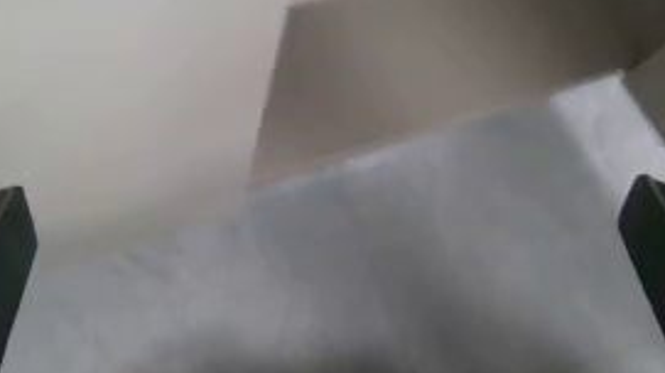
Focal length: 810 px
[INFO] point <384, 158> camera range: 32.3 in
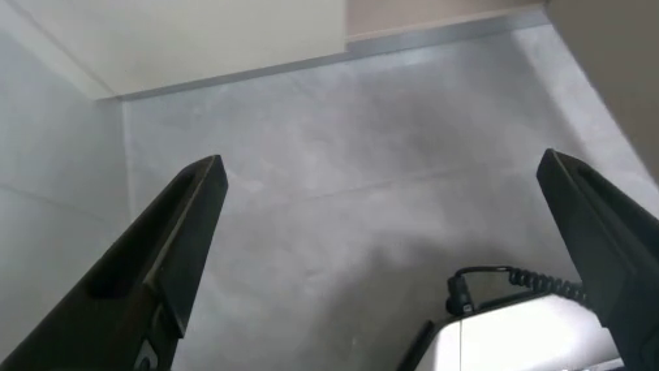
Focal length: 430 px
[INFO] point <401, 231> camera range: 30.4 in
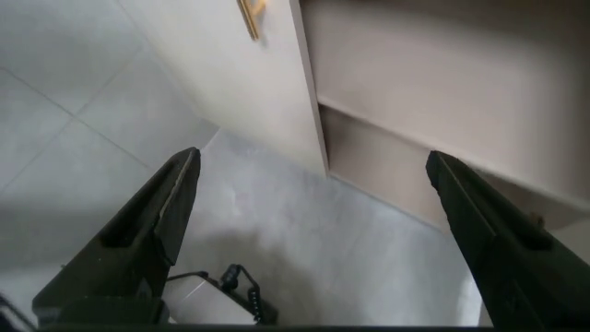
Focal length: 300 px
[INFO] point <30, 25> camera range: 19.4 in
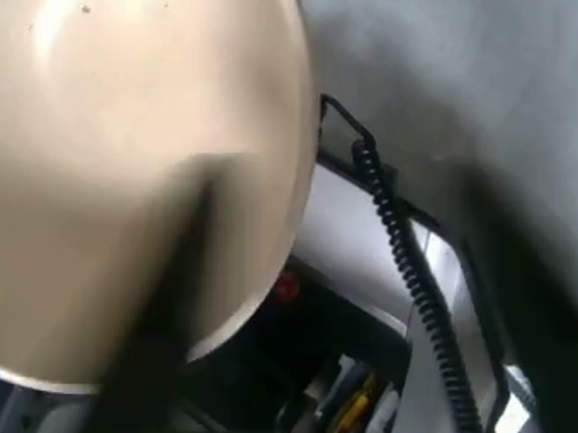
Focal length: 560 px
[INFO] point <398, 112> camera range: 28.0 in
